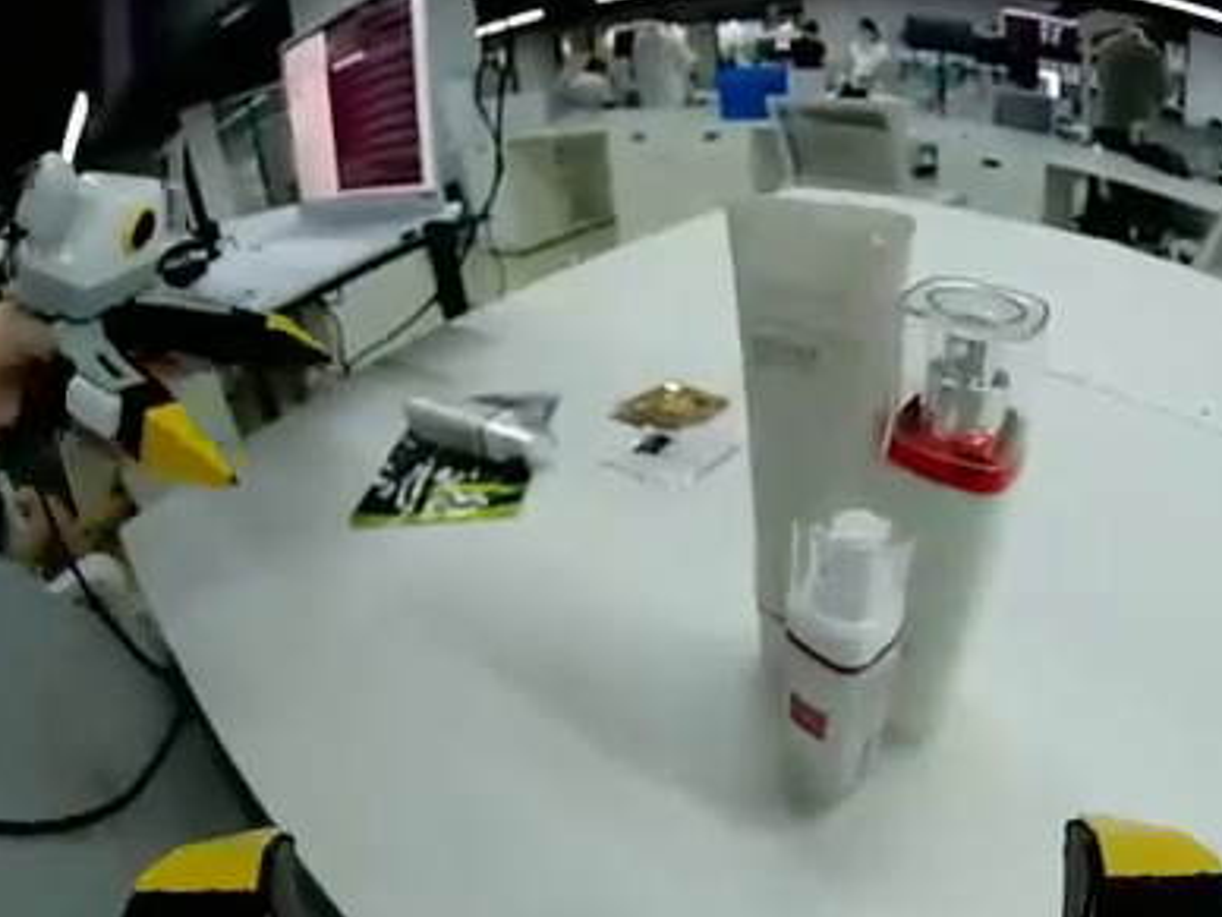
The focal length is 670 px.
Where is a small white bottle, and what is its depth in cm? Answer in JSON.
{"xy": [848, 571], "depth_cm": 16.6}
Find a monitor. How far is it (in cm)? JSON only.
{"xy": [357, 70], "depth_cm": 49.0}
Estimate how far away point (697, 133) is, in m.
2.41
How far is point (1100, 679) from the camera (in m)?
0.26
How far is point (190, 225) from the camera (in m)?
1.07
